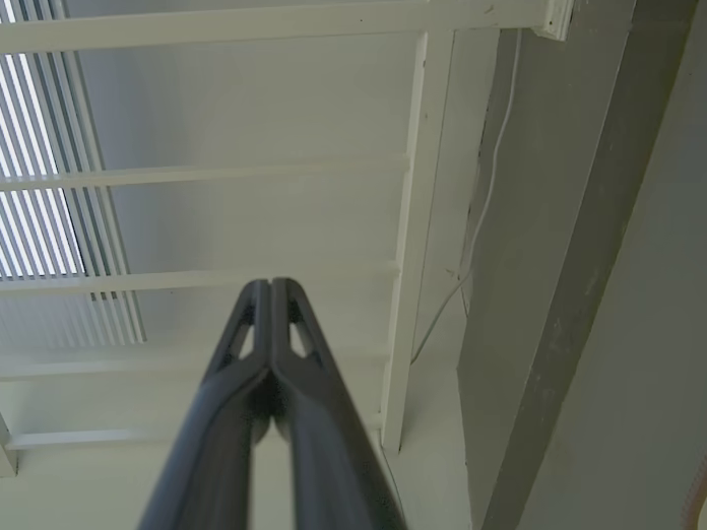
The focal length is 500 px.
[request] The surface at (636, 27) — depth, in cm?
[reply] From the viewpoint of this photo, the surface at (636, 27) is 62.6 cm away.
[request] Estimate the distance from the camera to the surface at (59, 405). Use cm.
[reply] From the lens, the surface at (59, 405) is about 101.1 cm away.
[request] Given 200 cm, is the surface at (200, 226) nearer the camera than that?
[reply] Yes
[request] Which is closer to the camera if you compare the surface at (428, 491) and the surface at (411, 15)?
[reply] Of the two, the surface at (428, 491) and the surface at (411, 15), the one nearest the camera is the surface at (411, 15).
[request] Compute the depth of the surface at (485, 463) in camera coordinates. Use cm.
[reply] From where the picture was taken, the surface at (485, 463) is about 106.2 cm away.
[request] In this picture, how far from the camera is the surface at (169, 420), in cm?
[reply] The camera depth at the surface at (169, 420) is 104.9 cm.
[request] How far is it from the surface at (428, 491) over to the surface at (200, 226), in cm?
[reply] The distance from the surface at (428, 491) to the surface at (200, 226) is 77.5 cm.
